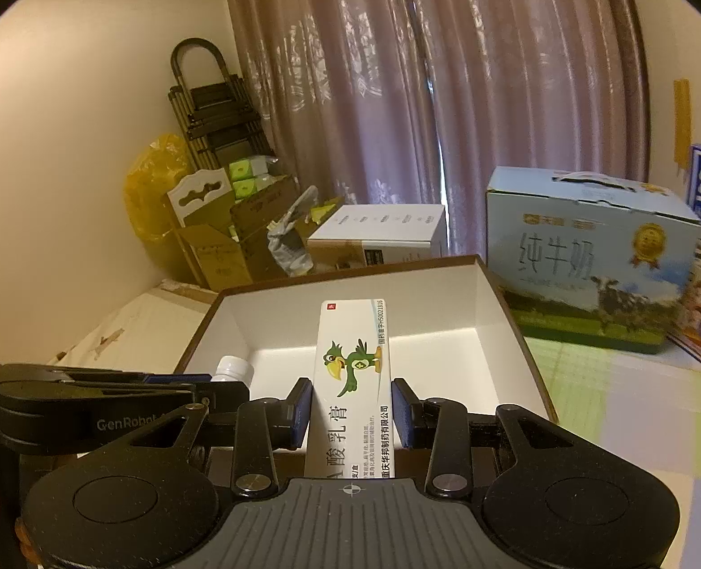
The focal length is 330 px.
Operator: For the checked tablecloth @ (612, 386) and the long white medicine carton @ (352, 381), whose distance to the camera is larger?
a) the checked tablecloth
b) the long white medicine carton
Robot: a) the checked tablecloth
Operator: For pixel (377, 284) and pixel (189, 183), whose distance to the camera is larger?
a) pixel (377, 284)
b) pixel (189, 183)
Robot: b) pixel (189, 183)
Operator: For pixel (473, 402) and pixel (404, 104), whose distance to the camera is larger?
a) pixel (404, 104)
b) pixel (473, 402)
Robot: a) pixel (404, 104)
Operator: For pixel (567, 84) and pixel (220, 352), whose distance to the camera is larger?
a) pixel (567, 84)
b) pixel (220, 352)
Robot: a) pixel (567, 84)
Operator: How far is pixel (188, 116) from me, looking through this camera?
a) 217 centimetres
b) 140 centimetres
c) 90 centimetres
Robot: b) 140 centimetres
